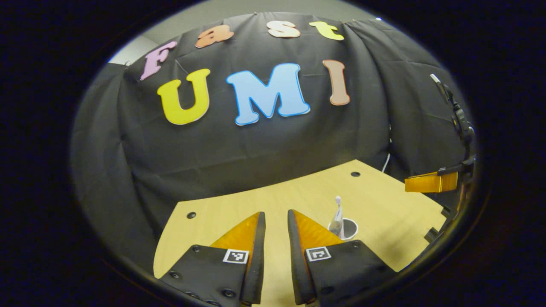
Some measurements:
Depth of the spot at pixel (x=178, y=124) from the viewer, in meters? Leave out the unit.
0.576
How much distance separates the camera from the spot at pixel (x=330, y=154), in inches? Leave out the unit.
31.9
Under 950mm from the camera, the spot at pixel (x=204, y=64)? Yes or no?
Yes.
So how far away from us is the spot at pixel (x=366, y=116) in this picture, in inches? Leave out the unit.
24.7
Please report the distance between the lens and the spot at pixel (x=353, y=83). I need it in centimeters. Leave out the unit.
56.7
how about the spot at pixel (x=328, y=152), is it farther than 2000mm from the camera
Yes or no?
No.
